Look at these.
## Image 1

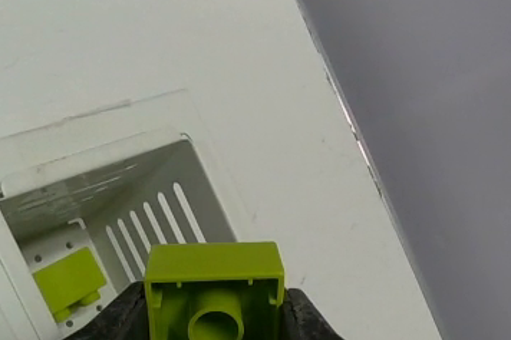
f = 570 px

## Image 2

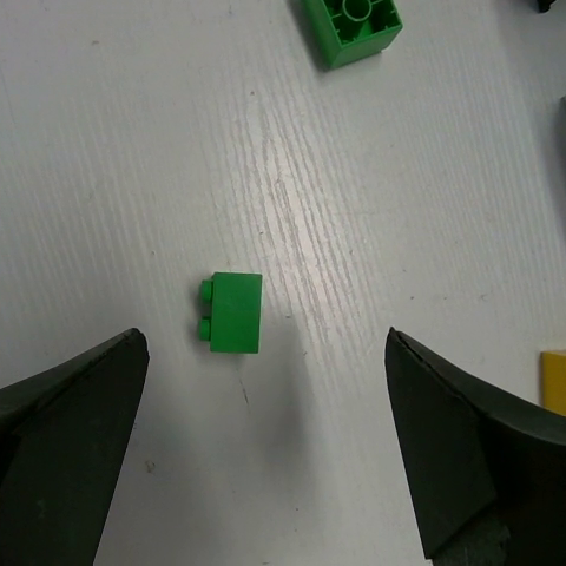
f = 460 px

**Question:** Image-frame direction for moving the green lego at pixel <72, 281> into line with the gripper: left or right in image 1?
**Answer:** right

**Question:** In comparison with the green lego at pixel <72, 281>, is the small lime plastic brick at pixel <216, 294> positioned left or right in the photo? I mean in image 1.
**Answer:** right

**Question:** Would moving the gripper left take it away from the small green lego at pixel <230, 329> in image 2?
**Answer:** No.

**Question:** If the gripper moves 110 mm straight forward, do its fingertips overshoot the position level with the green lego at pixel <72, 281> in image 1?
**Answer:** Yes.

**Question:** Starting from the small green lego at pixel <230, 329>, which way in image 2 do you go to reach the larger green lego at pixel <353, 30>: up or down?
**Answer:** up

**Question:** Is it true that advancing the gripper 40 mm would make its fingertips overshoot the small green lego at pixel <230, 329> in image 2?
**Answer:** Yes.

